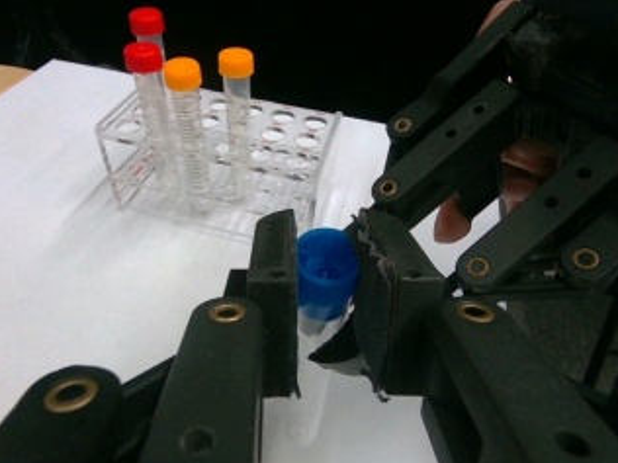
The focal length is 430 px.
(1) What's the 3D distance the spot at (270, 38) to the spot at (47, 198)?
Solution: 66.0 centimeters
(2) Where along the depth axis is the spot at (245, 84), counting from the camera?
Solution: 26.7 centimeters
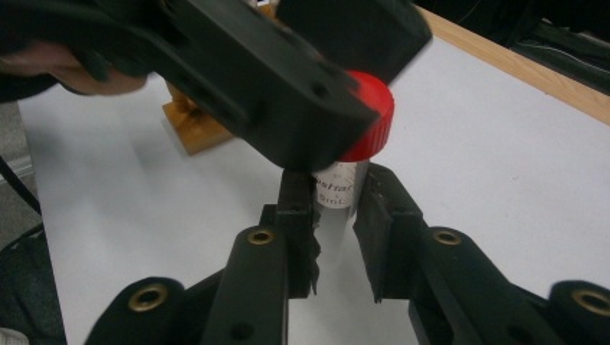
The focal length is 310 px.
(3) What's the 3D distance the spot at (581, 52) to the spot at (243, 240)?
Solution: 219.7 centimeters
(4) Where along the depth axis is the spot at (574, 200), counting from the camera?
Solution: 26.6 centimeters
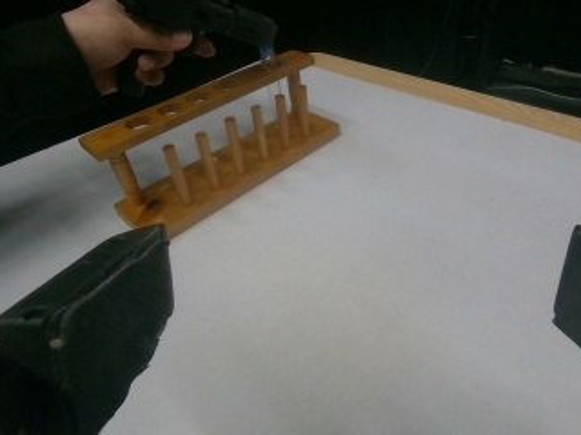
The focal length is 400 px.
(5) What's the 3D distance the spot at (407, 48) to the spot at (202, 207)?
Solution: 148.2 centimeters
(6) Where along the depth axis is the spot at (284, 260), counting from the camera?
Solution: 31.5 centimeters
